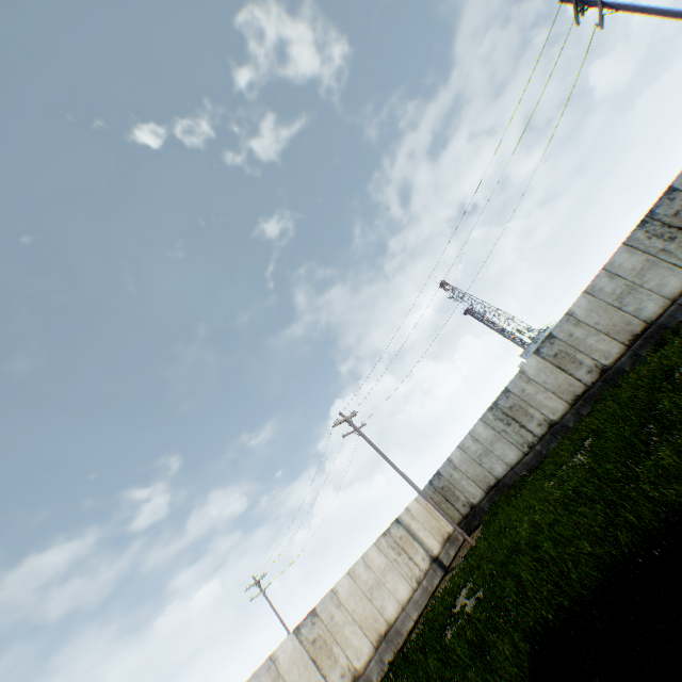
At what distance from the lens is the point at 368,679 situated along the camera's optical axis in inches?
541

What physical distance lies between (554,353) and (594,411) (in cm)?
348

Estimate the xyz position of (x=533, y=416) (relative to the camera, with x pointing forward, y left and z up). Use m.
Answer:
(18.17, -10.25, -4.00)

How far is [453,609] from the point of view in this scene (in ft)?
42.7

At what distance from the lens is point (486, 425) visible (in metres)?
19.8

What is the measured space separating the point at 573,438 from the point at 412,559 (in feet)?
35.4

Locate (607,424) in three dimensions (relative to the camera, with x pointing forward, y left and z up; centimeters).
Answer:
(1114, -872, -273)

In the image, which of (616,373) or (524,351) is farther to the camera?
(524,351)

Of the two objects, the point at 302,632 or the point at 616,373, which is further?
the point at 616,373

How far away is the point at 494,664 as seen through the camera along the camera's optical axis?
6.34 m

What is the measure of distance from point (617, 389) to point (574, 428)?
282 cm

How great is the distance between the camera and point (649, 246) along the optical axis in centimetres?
1444

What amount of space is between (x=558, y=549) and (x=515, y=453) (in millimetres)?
12519

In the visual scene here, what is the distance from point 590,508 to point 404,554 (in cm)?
1354

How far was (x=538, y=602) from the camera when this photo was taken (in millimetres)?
6758

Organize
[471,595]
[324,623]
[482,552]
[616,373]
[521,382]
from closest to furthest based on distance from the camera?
[471,595] < [482,552] < [324,623] < [616,373] < [521,382]

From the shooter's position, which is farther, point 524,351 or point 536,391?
point 524,351

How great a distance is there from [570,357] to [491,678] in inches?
573

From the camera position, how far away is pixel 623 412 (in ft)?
35.5

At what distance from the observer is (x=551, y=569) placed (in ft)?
23.0

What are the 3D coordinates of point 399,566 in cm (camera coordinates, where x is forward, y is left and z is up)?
(1825, -311, -1206)

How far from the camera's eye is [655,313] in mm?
14609

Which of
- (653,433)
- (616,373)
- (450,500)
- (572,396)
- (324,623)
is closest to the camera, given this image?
(653,433)
